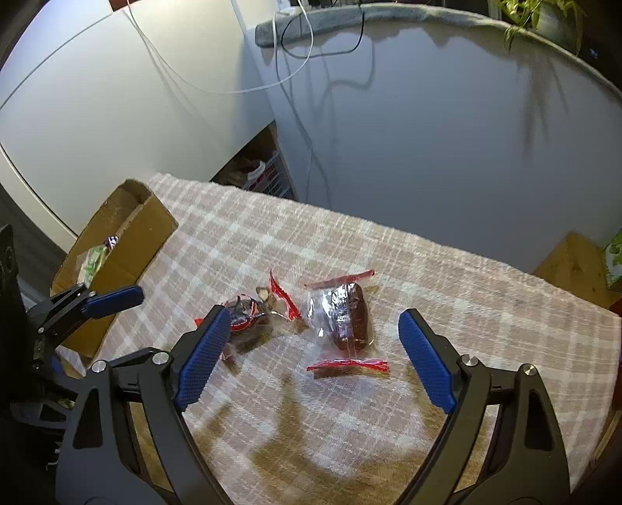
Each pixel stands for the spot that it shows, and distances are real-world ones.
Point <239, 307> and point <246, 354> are 0.045 m apart.
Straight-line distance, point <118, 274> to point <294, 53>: 0.602 m.
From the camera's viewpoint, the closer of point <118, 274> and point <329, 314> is point <329, 314>.
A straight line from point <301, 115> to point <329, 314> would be 0.641 m long.
